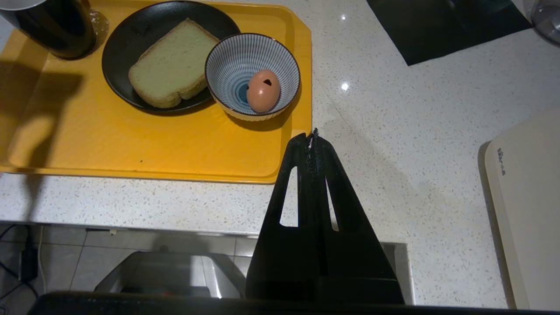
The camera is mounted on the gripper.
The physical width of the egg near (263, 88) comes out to 4 cm.
